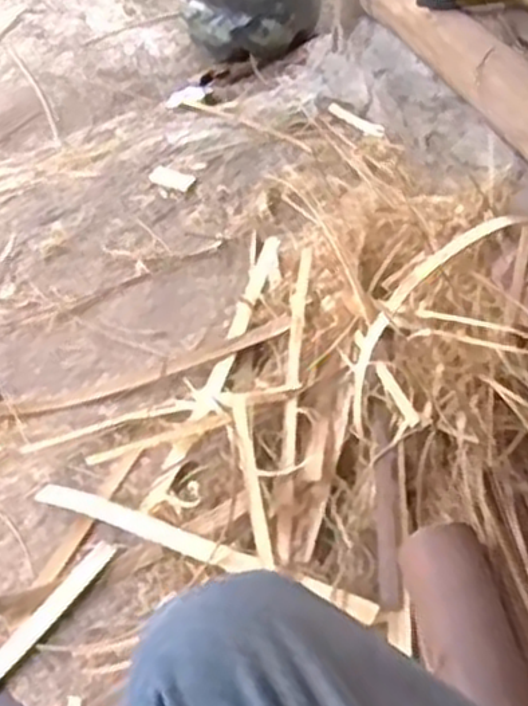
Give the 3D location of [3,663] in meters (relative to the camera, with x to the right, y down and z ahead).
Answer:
(-0.218, 0.258, 0.830)

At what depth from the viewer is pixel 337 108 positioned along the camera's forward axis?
1275 millimetres

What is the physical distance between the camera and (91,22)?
5.457ft

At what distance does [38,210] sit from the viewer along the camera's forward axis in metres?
1.229

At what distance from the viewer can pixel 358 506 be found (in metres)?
0.870

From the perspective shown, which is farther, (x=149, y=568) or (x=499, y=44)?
(x=499, y=44)

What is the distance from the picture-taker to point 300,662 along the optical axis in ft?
1.423

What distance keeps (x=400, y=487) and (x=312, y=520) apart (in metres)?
0.087

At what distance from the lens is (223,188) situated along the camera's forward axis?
3.932 feet

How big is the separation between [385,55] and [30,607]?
30.65 inches

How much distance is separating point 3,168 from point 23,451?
552 millimetres

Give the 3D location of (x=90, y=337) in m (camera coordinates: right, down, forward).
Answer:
(-0.195, -0.019, 1.073)

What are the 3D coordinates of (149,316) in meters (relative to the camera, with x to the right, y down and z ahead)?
(-0.131, -0.043, 1.083)

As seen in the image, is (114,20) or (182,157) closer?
(182,157)

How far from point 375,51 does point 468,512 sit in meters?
0.650

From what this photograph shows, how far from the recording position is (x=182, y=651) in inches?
16.93

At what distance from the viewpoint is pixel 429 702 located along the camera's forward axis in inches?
17.15

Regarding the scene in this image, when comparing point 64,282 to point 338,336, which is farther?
point 64,282

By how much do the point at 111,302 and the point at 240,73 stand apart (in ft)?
1.729

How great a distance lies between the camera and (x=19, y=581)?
890 mm

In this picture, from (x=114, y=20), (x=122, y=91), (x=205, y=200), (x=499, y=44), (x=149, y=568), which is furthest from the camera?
(x=114, y=20)

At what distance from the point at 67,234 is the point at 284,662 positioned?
84.4 cm

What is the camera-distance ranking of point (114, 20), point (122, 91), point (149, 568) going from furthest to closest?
point (114, 20) > point (122, 91) > point (149, 568)
